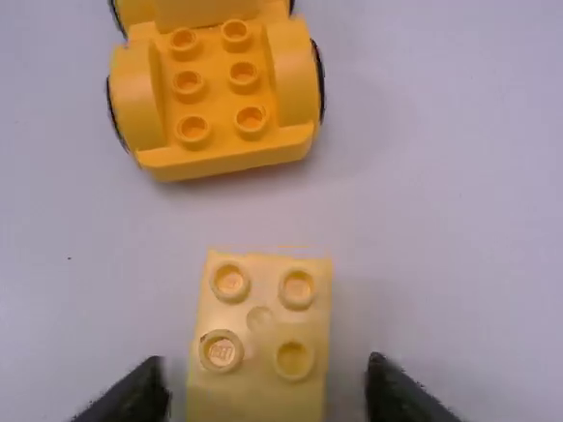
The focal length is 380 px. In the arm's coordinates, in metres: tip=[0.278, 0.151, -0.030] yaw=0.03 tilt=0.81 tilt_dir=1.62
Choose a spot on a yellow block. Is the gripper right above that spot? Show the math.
Yellow block: at (258, 360)
Going straight down, the gripper lands at: (266, 375)
Offset right in the image ~ -0.002 m
Offset up in the image ~ 0.003 m
Image right, in the arm's axes = (cos(yaw), sin(yaw)) = (cos(0.03), sin(0.03)) = (1.000, 0.030)
Image up, in the arm's axes = (-sin(yaw), cos(yaw)) = (-0.030, 1.000)
Move = offset right * image right + offset up * image up = -0.002 * (1.000, 0.030) + 0.003 * (-0.030, 1.000) = (-0.002, 0.003) m
Target = tip + move = (0.278, 0.151) + (-0.002, 0.003) = (0.276, 0.154) m
Distance to move = sqrt((-0.002)**2 + 0.003**2) = 0.004 m
Lined up (within 0.02 m)? 0.004 < 0.02, so yes
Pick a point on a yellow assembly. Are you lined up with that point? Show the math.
Yellow assembly: at (216, 82)
Going straight down, the gripper lands at: (266, 375)
Offset right in the image ~ -0.014 m
Offset up in the image ~ 0.080 m
Image right, in the arm's axes = (cos(yaw), sin(yaw)) = (cos(0.03), sin(0.03)) = (1.000, 0.030)
Image up, in the arm's axes = (-sin(yaw), cos(yaw)) = (-0.030, 1.000)
Move = offset right * image right + offset up * image up = -0.014 * (1.000, 0.030) + 0.080 * (-0.030, 1.000) = (-0.016, 0.080) m
Target = tip + move = (0.278, 0.151) + (-0.016, 0.080) = (0.262, 0.231) m
Distance to move = sqrt((-0.016)**2 + 0.080**2) = 0.082 m
Lined up (within 0.02 m)? 0.082 >= 0.02, so no
